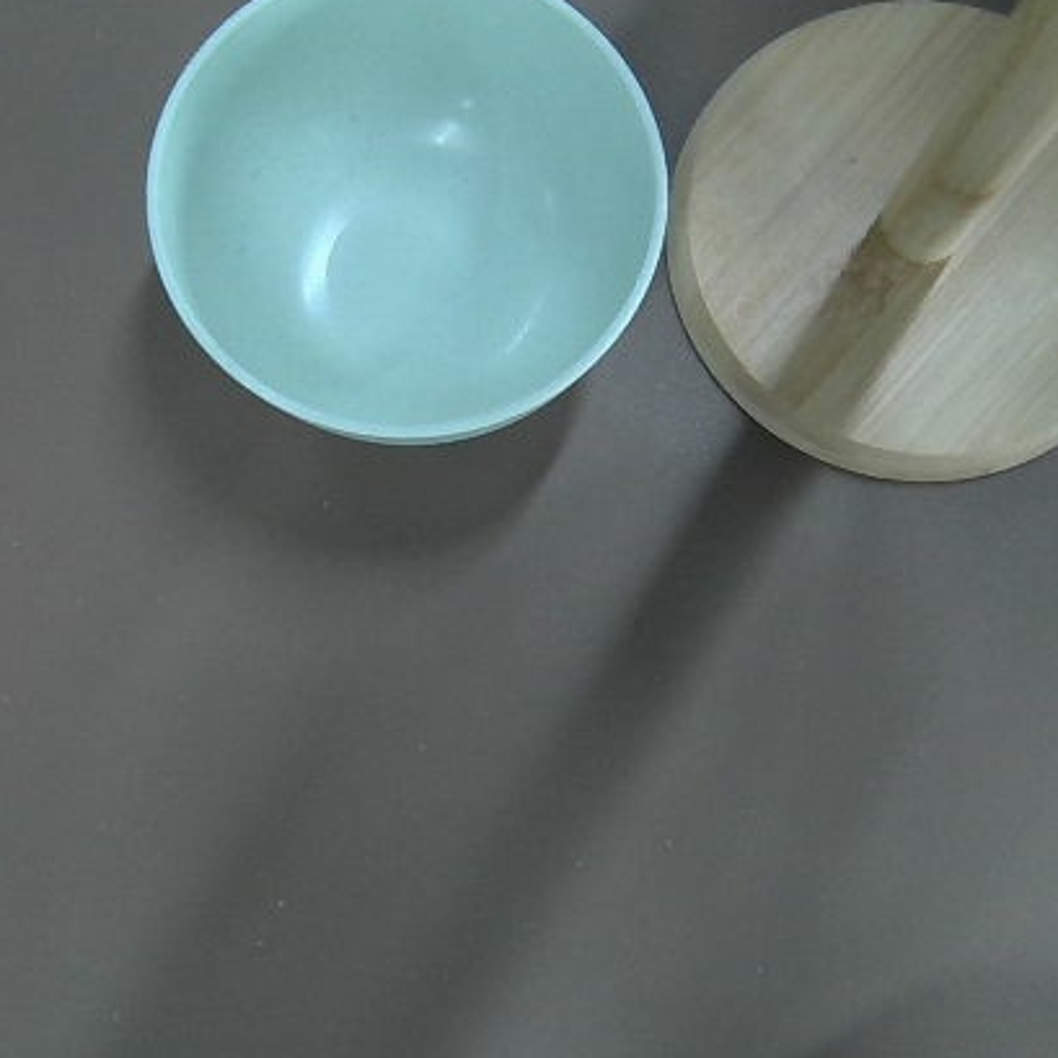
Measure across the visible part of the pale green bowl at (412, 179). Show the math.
Real size ≈ 13.2 cm
Edge pixels: (148, 214), (663, 214)
Size in the image = 663 − 148 = 515 px
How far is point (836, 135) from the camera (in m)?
0.361
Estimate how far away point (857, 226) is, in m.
0.356
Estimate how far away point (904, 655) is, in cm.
34.8
